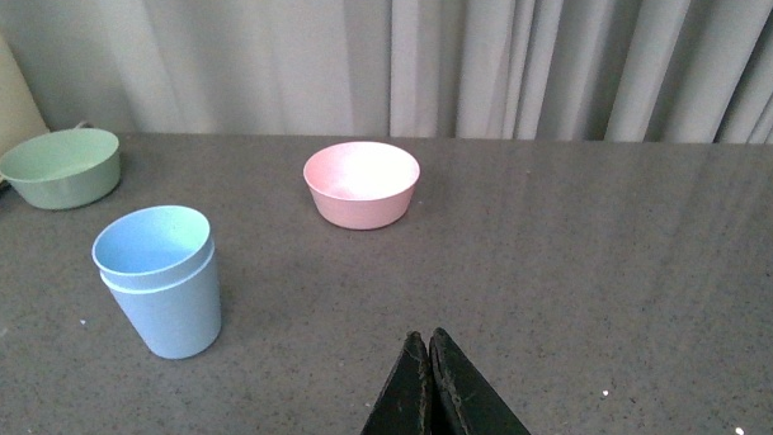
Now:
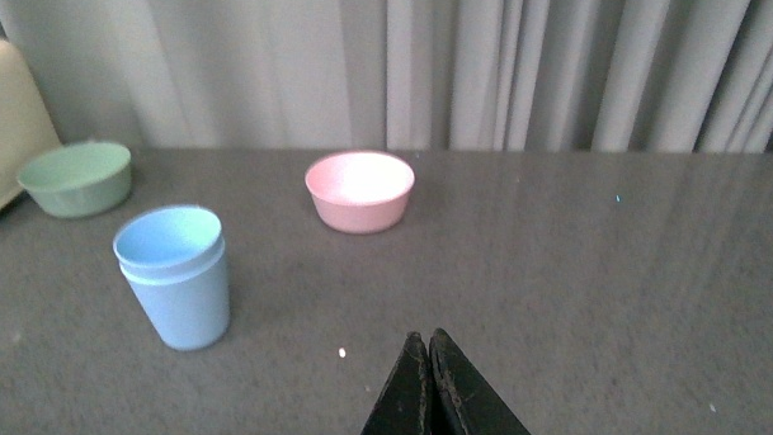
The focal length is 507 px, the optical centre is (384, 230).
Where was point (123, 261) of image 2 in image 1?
[104, 269]
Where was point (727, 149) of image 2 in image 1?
[749, 140]
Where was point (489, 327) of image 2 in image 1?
[497, 336]
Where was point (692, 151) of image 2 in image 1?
[713, 142]
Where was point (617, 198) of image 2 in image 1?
[632, 193]
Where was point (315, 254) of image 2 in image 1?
[313, 252]
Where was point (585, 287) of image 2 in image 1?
[600, 291]
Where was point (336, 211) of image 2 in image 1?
[336, 206]
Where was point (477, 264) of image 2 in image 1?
[485, 265]
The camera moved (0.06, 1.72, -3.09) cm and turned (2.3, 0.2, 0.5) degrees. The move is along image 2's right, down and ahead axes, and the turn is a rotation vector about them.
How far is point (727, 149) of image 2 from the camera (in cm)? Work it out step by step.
In image 1: (749, 140)
Lens distortion: small
Without the rotation = (749, 140) rotated by (-2.3, -0.2, -0.5) degrees = (743, 158)
Disparity in x = 743 - 727 = 16 px
Pixels from centre = 743 - 384 = 359 px
Depth = (focal length × move right - pixels from centre × move ahead) / disparity = (507 × 0.06 - 359 × (-3.09)) / 16 = (30.42 - (-1109.31)) / 16 = 1139.73 / 16 = 71.2 cm
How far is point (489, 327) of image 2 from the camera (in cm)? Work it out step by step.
In image 1: (497, 336)
Lens distortion: small
Without the rotation = (497, 336) rotated by (-2.3, -0.2, -0.5) degrees = (497, 356)
Disparity in y = 356 - 327 = 29 px
Pixels from centre = 356 - 230 = 126 px
Depth = (focal length × move down - pixels from centre × move ahead) / disparity = (507 × 1.72 - 126 × (-3.09)) / 29 = (872.04 - (-389.34)) / 29 = 1261.38 / 29 = 43.5 cm
